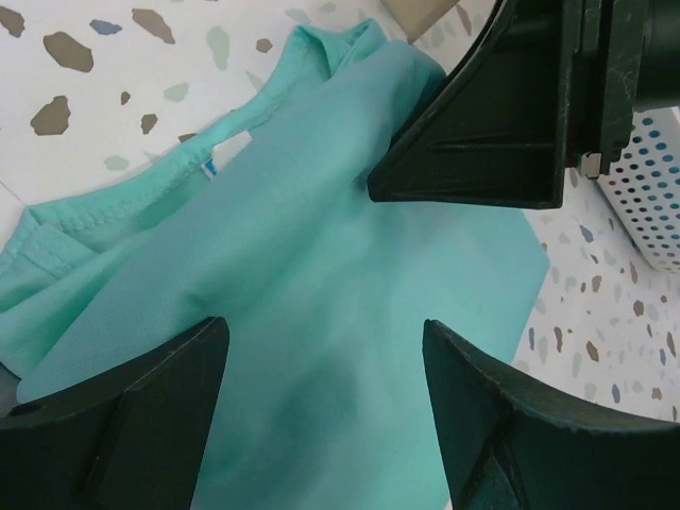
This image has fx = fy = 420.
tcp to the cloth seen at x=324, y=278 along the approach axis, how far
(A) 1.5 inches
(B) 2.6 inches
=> A
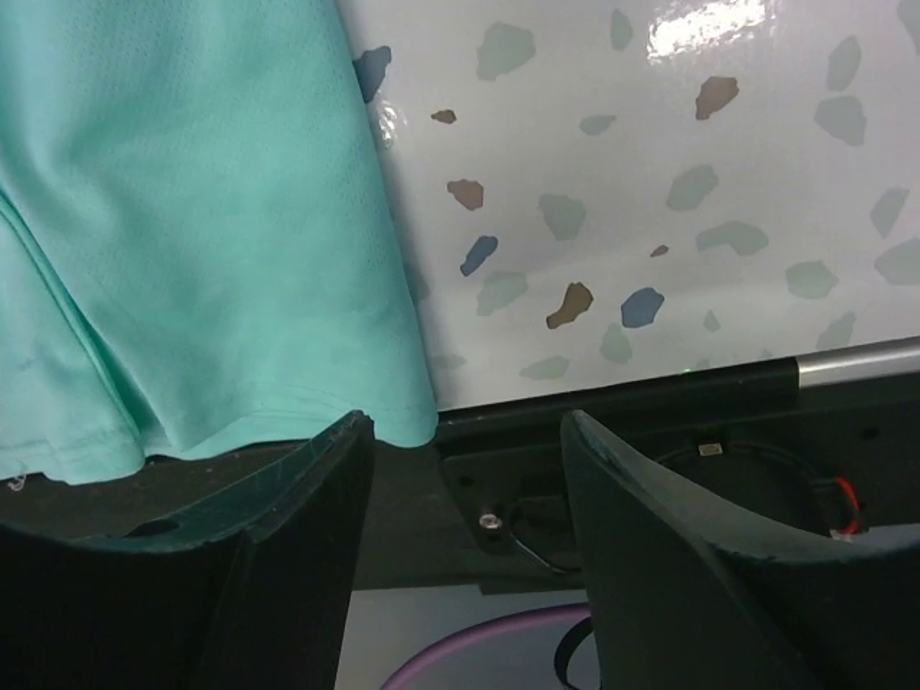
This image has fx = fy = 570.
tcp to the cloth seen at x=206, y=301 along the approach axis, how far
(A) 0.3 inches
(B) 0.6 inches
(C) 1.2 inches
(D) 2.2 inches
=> D
